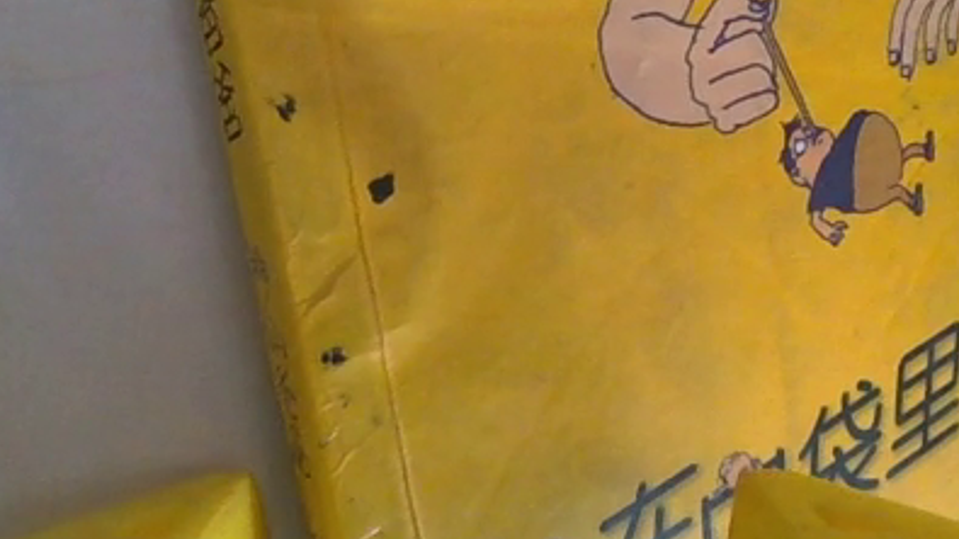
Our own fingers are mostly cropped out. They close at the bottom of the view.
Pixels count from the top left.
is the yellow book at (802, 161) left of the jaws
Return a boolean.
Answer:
false
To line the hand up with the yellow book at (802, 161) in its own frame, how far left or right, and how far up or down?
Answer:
1.4 inches right, 0.8 inches up
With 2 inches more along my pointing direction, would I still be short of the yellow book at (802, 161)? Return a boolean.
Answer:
false
